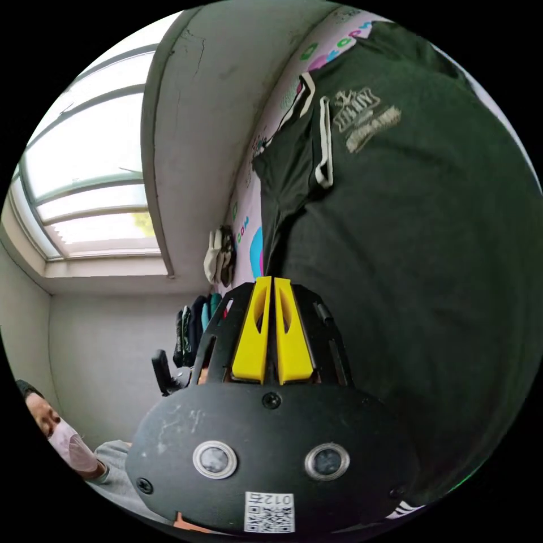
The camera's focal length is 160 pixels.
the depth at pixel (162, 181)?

64.6 centimeters.

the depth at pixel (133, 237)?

144.1 centimeters.

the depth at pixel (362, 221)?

16.3 centimeters.

